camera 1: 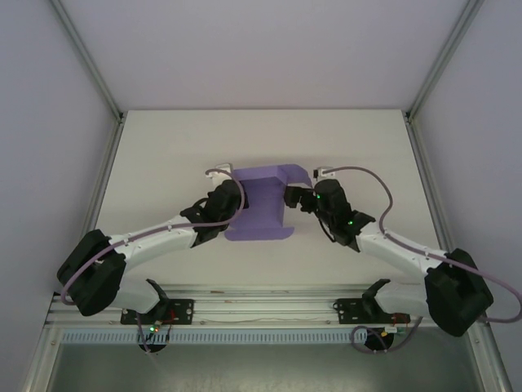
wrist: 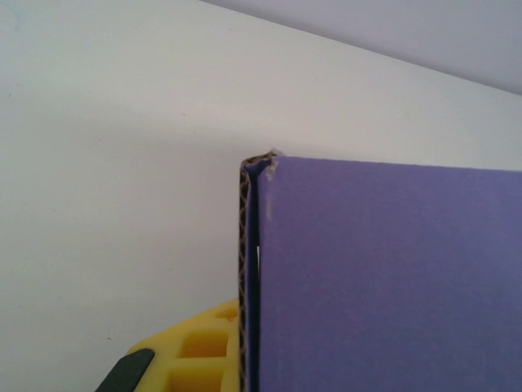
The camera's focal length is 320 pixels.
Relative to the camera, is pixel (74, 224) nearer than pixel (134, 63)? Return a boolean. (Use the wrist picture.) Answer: True
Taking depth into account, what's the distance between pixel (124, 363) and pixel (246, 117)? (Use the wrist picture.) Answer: 30.1 cm.
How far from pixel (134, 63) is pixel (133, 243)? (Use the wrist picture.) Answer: 20.3 cm.
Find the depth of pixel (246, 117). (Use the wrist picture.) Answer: 33.8 cm.
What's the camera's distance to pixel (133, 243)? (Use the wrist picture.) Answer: 23.5 cm.
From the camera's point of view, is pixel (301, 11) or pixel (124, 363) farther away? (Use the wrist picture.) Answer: Pixel (301, 11).
